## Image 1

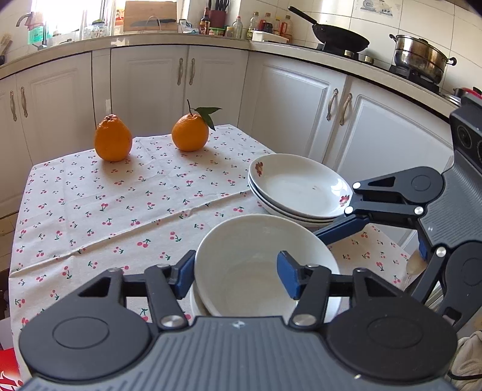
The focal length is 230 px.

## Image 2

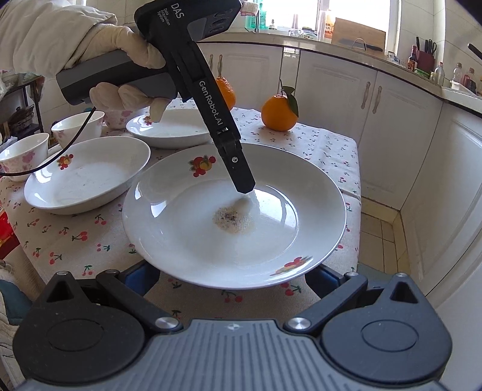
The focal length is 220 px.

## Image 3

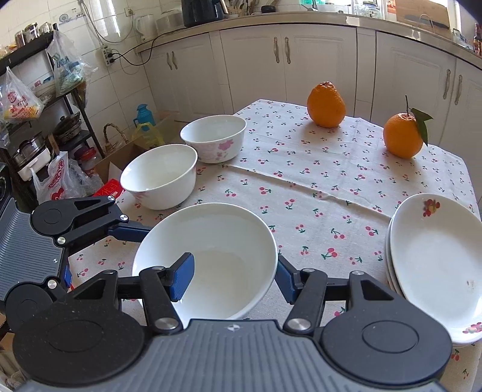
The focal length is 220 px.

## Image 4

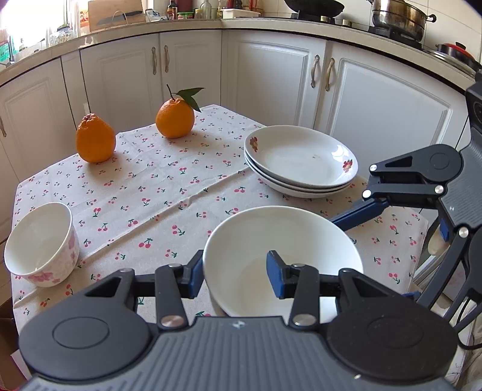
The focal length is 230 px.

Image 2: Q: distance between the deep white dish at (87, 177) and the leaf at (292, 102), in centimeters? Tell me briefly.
roughly 39.3 centimetres
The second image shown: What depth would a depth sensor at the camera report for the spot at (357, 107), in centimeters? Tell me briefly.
Close to 87.8 centimetres.
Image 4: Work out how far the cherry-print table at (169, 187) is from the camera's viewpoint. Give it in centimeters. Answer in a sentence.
The cherry-print table at (169, 187) sits about 32.0 centimetres away.
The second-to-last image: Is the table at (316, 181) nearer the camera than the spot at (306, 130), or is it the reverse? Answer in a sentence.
The table at (316, 181) is nearer the lens.
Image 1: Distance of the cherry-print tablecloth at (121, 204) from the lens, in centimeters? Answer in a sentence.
The cherry-print tablecloth at (121, 204) sits about 31.0 centimetres away.
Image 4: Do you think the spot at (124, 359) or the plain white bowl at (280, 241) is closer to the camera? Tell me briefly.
The spot at (124, 359), it seems.
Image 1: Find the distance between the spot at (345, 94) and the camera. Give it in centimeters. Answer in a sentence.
That's 74.8 centimetres.
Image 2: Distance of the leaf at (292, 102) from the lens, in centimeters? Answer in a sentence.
I'd say 41.1 centimetres.
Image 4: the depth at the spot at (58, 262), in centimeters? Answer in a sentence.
It's roughly 16.1 centimetres from the lens.
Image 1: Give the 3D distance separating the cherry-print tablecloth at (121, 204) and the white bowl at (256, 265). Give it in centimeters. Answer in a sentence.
The distance is about 23.6 centimetres.
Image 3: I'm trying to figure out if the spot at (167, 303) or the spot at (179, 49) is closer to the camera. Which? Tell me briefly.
Looks like the spot at (167, 303).
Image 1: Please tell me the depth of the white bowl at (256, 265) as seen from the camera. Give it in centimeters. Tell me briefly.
Roughly 18.5 centimetres.
